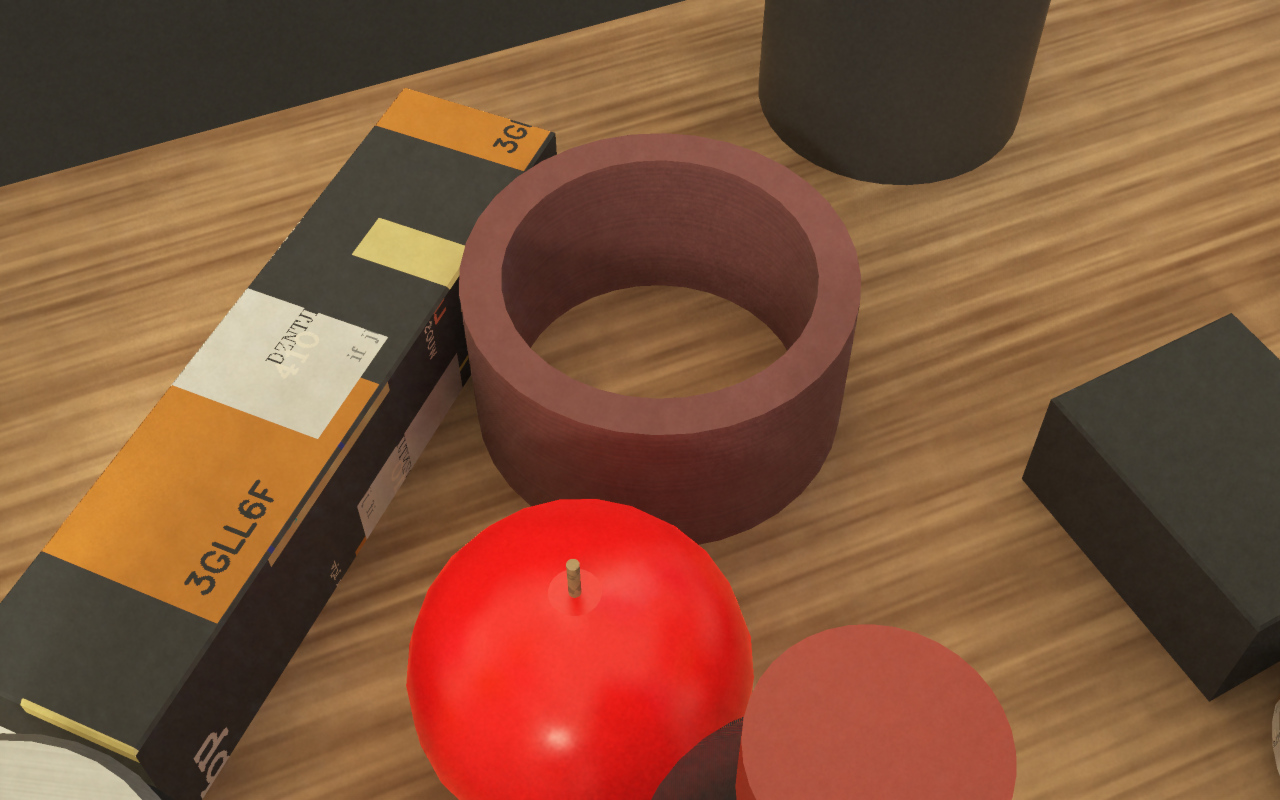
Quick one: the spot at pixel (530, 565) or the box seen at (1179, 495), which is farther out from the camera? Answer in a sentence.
Of the two, the box seen at (1179, 495) and the spot at pixel (530, 565), the farther is the box seen at (1179, 495).
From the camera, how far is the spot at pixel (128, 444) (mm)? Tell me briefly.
The depth of the spot at pixel (128, 444) is 331 millimeters.
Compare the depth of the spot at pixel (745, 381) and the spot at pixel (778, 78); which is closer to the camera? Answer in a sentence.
Weighing the spot at pixel (745, 381) against the spot at pixel (778, 78) for camera distance, the nearer is the spot at pixel (745, 381).
